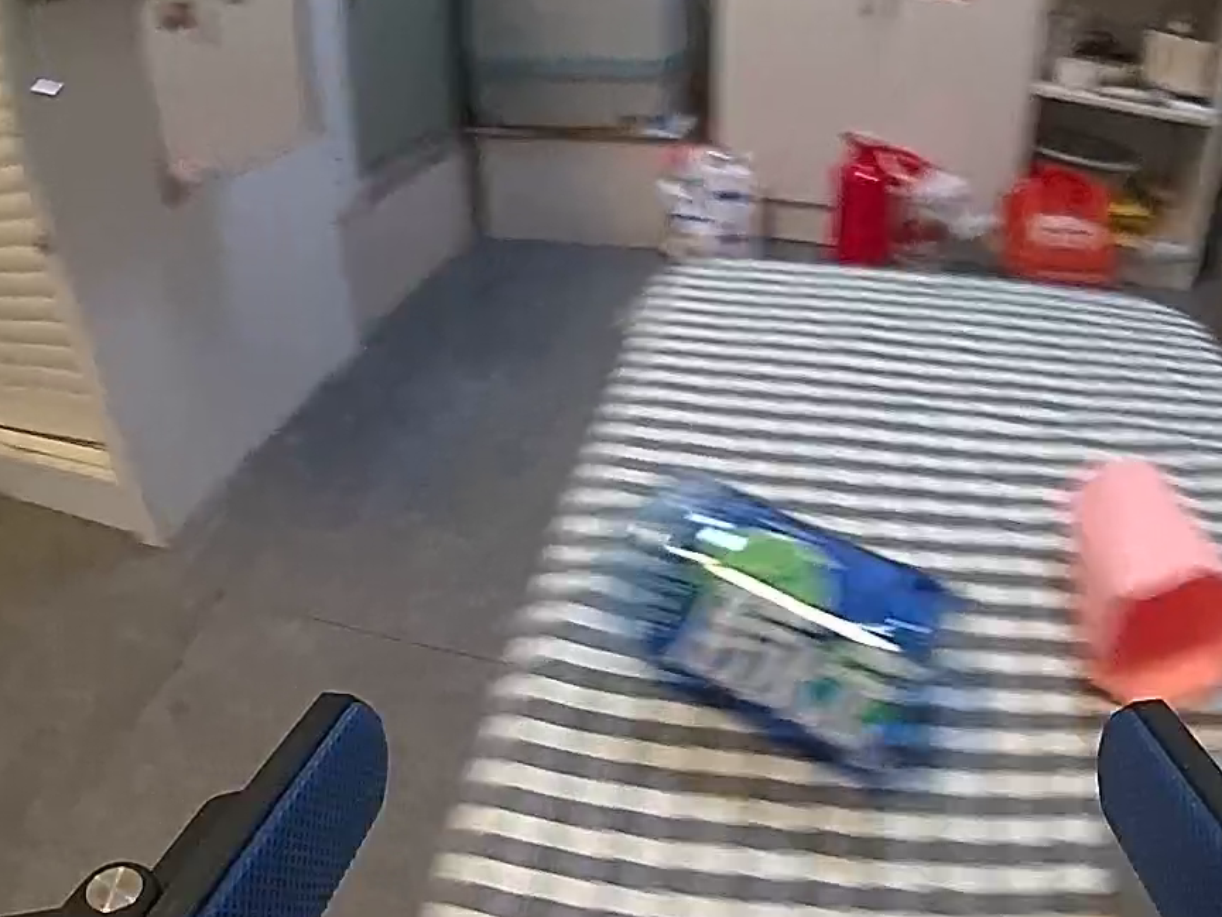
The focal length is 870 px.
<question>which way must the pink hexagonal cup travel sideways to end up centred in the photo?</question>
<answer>left</answer>
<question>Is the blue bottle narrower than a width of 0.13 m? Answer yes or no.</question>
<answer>Yes</answer>
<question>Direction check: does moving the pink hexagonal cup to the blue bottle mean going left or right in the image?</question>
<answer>left</answer>
